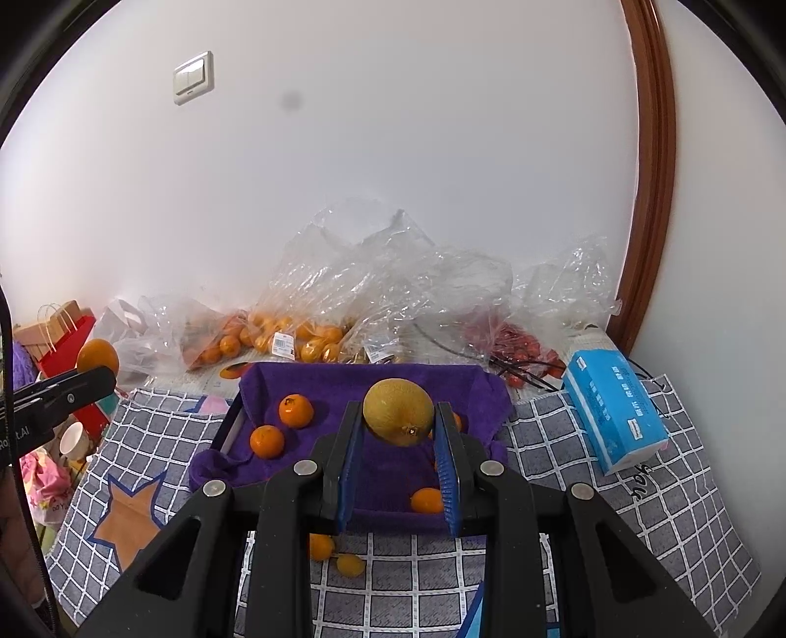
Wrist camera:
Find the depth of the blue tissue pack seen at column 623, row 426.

about 9.8 inches

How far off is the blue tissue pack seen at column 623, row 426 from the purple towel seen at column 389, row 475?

about 10.3 inches

